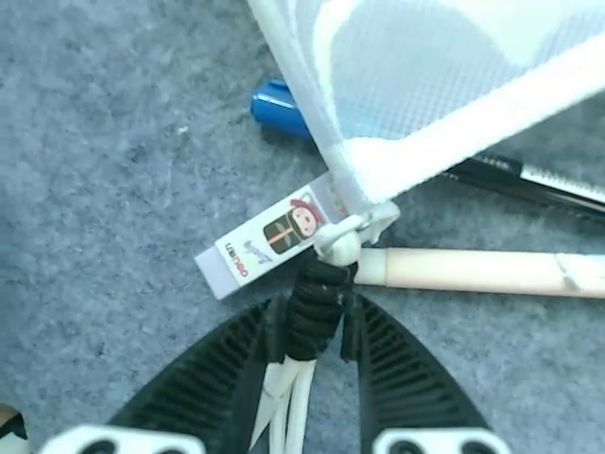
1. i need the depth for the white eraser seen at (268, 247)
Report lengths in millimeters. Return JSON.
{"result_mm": 128}
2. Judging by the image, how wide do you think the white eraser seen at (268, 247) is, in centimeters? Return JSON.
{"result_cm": 1.6}
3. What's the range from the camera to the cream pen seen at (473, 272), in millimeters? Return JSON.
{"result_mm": 124}
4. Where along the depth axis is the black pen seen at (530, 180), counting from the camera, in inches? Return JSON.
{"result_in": 4.7}
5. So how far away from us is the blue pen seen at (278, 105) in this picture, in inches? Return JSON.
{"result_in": 5.0}
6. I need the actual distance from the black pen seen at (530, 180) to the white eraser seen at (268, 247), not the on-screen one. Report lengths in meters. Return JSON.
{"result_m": 0.077}
